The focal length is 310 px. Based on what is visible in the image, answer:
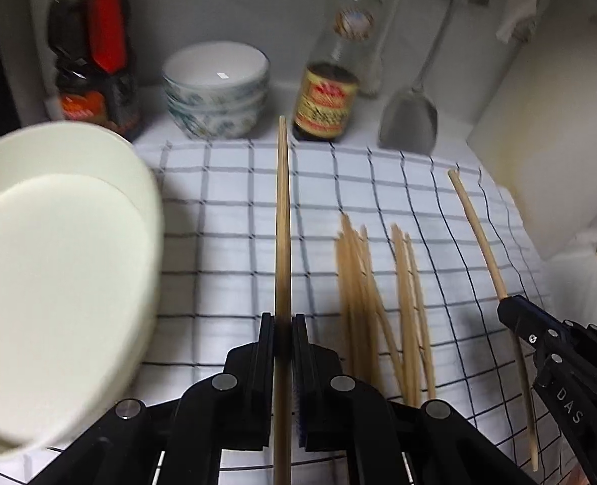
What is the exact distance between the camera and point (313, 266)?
0.28 m

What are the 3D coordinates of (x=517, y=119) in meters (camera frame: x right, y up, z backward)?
(0.366, 0.202, -0.388)

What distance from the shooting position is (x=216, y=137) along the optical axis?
1.044 ft

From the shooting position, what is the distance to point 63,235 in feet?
0.69

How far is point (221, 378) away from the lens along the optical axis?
0.255ft

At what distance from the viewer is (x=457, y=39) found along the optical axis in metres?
0.35

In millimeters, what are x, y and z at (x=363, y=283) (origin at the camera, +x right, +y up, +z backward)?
(60, -37, -277)

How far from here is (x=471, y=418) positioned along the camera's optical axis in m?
0.22

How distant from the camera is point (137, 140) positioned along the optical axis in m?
0.33

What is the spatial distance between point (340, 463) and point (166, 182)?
298 millimetres

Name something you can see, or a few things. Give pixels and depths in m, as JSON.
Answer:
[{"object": "checked cloth", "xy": [233, 211], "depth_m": 0.293}, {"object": "white bowl", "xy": [26, 287], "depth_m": 0.176}]

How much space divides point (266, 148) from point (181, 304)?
0.19m

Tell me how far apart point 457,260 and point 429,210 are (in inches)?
2.93

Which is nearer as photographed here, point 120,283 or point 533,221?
point 120,283

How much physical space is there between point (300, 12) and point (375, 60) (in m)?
0.12

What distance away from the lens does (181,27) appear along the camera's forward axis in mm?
298

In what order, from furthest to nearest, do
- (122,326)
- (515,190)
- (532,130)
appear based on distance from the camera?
(515,190) > (532,130) > (122,326)

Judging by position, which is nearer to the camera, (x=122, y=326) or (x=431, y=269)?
(x=122, y=326)
